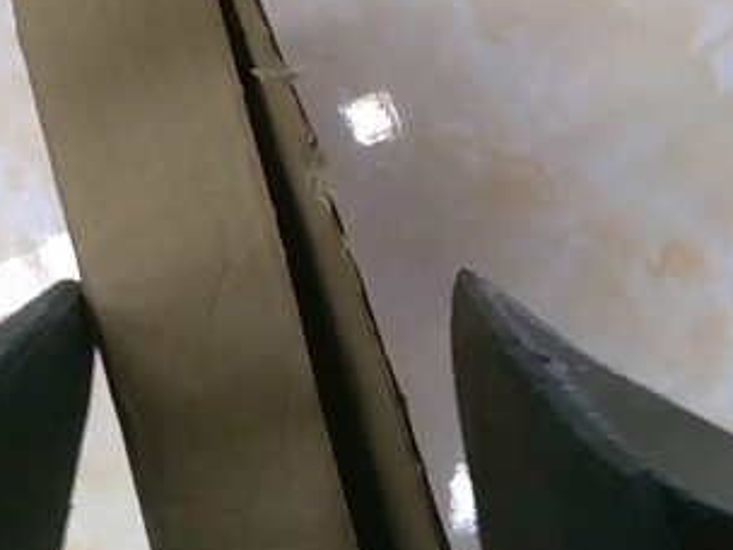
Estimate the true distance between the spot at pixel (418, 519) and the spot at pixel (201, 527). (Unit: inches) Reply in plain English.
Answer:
1.2 inches
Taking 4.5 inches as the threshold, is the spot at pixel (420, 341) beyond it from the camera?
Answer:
yep
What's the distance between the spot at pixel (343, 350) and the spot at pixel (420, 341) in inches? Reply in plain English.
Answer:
My estimate is 5.4 inches.
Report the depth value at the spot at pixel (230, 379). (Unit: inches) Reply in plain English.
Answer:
That's 5.1 inches.
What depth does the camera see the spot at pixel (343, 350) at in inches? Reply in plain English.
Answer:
5.1 inches from the camera.
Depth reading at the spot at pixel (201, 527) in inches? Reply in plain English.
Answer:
5.2 inches from the camera.
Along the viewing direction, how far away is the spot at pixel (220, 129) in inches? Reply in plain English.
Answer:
The camera is 4.9 inches from the spot at pixel (220, 129).
